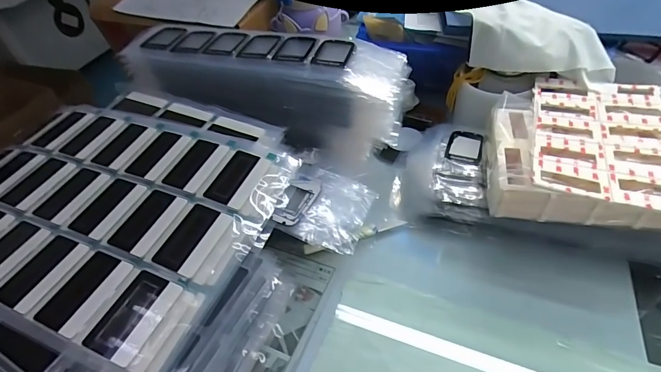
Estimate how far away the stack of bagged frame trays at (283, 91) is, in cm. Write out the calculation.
Edges: (118, 53), (400, 124)
Physical span ≈ 33.3 cm
Span in pixels = √((400 - 118)² + (124 - 53)²) = 291 px
Focal length ≈ 380 px
Distance = focal length × physical span / span in pixels = 380 × 33.3 / 291 = 43.5 cm
